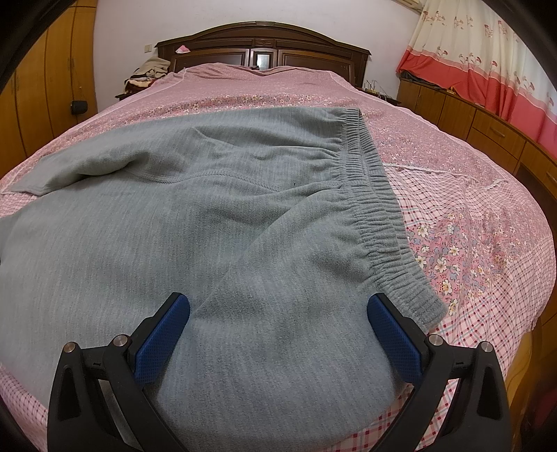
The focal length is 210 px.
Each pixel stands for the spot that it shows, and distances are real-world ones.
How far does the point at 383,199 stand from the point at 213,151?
0.479 feet

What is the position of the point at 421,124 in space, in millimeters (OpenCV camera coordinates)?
(368, -277, 402)

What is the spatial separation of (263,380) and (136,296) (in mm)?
77

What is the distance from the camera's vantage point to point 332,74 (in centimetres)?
145.4

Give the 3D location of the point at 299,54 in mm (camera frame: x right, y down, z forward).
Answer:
(224, -1722, 1519)

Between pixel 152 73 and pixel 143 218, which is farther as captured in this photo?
pixel 152 73

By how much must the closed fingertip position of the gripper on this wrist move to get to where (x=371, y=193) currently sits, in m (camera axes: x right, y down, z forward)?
(0.069, -0.066, 0.017)

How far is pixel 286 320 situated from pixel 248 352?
0.022 m

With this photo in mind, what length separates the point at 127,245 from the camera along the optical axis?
0.109m

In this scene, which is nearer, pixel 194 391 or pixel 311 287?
pixel 194 391

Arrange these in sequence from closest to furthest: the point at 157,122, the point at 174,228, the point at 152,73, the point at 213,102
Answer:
the point at 174,228 < the point at 157,122 < the point at 213,102 < the point at 152,73

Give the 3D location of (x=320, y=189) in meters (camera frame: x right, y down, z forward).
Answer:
(0.031, -0.031, 0.151)

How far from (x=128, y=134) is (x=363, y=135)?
0.314m

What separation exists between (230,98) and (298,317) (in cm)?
38.3

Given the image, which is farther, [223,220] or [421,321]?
[223,220]

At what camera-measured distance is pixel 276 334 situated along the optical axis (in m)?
0.084

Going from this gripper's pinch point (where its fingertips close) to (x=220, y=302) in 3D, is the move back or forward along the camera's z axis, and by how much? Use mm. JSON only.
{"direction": "back", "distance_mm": 36}

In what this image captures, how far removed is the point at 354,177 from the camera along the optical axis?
164mm

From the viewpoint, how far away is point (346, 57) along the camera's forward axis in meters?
1.536

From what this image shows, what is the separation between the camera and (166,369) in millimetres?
66

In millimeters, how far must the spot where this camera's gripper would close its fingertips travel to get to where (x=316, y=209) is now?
57

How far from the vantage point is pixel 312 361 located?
7.7 cm

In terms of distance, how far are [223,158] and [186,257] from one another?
0.097 meters

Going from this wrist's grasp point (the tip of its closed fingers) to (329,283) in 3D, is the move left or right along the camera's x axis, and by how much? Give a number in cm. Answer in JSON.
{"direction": "right", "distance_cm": 2.5}

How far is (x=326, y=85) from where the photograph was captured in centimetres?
112.6

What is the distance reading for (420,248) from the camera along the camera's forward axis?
0.407 feet

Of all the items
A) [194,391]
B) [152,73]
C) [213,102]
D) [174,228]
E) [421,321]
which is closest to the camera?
[194,391]
